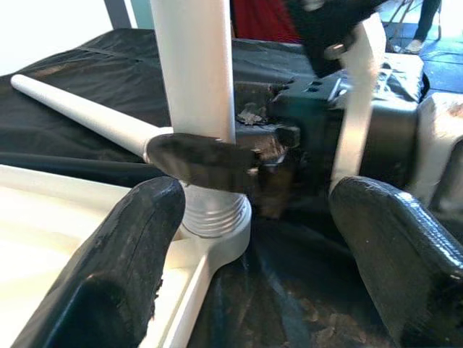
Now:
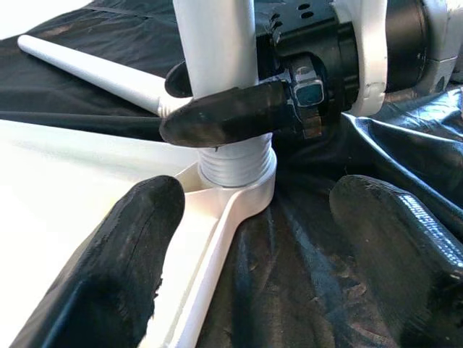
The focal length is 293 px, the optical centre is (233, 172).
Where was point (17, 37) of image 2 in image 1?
[10, 76]
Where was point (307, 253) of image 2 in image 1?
[279, 297]
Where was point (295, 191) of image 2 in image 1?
[270, 235]
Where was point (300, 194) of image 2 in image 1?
[274, 239]
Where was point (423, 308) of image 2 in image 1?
on the gripper
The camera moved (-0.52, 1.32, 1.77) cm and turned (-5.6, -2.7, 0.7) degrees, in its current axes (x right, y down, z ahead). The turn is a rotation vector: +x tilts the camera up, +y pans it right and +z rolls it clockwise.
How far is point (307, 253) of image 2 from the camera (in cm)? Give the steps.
In image 1: (279, 297)
Lens distortion: small
With the camera's turn undone = (279, 297) rotated by (5.6, 2.7, -0.7) degrees = (293, 265)
Shift in x = 293 − 307 = -14 px
Pixels from centre = 293 − 233 = 60 px
Depth = (focal length × move right − pixels from centre × move ahead) ÷ shift = (293 × (-0.52) − 60 × 1.77) ÷ (-14) = (-152.36 − 106.2) ÷ (-14) = -258.56 ÷ (-14) = 18.5 cm
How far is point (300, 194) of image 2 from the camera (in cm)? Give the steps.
In image 1: (274, 239)
Lens distortion: small
With the camera's turn undone = (274, 239) rotated by (5.6, 2.7, -0.7) degrees = (288, 209)
Shift in y = 209 − 194 = 15 px
Pixels from centre = 209 − 172 = 37 px
Depth = (focal length × move down − pixels from centre × move ahead) ÷ shift = (293 × 1.32 − 37 × 1.77) ÷ 15 = (386.76 − 65.49) ÷ 15 = 321.27 ÷ 15 = 21.4 cm
